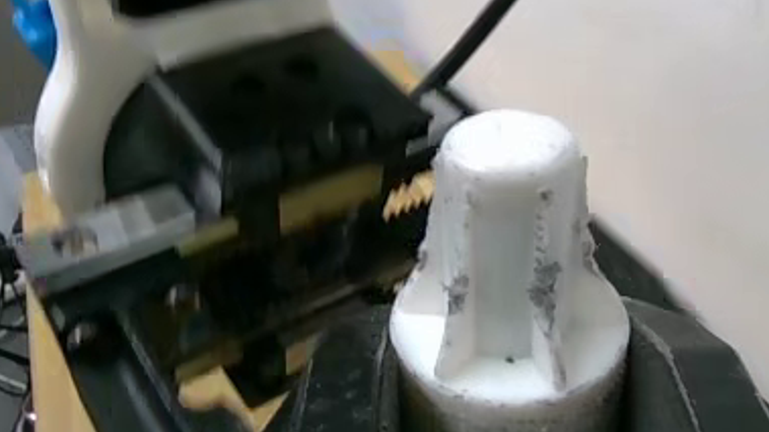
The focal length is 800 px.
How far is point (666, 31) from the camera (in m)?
0.328
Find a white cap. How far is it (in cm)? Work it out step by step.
Position in the image: (510, 327)
Edges: (390, 332), (622, 304)
Span in pixels = sqrt((622 - 390)^2 + (332 - 304)^2) = 234 px
True span ≈ 2.5 cm
Depth = focal length * true span / span in pixels = 800 * 2.5 / 234 = 8.5 cm
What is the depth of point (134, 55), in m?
0.132
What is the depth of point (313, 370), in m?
0.079
